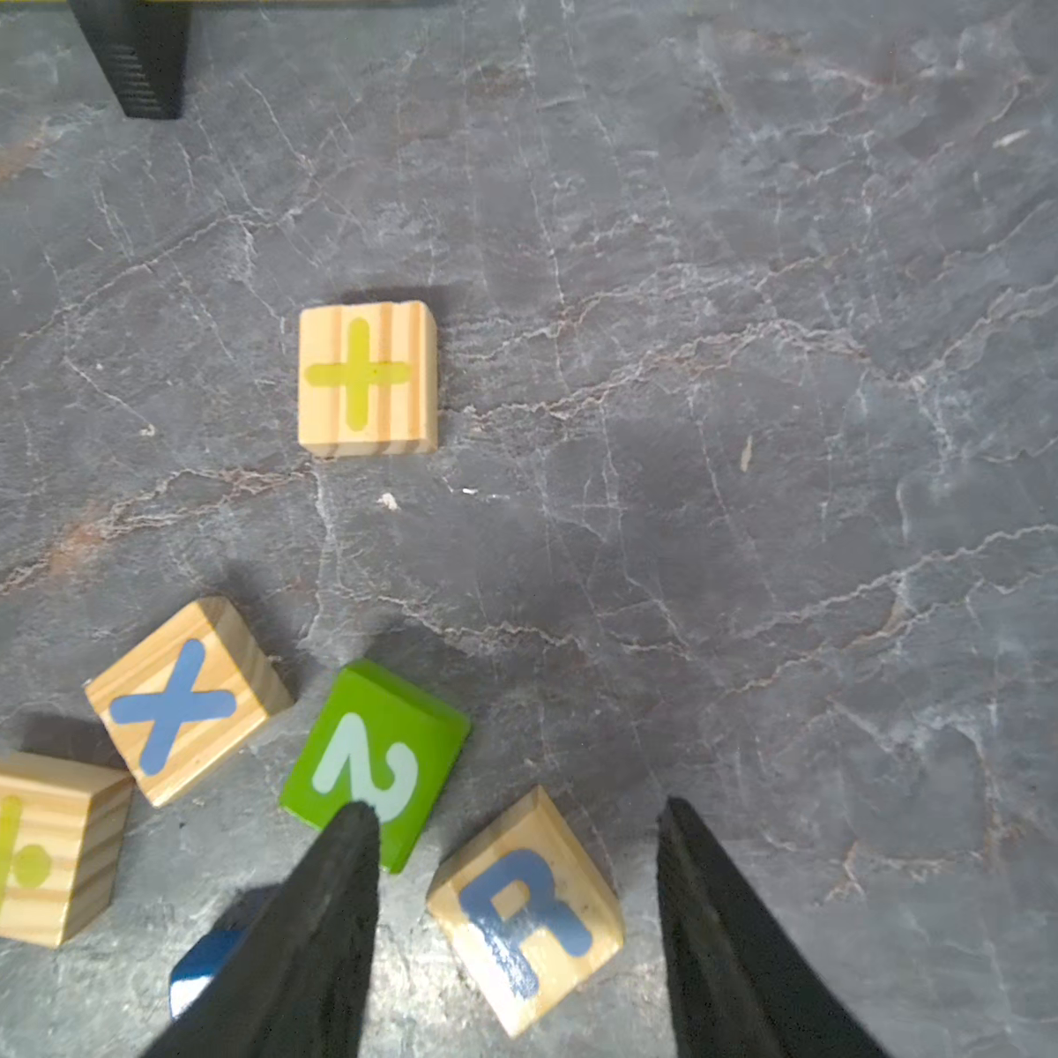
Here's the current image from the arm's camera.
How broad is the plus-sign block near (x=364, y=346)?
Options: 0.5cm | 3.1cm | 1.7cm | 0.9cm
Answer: 3.1cm
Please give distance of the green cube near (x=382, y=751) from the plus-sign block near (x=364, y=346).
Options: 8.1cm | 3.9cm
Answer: 8.1cm
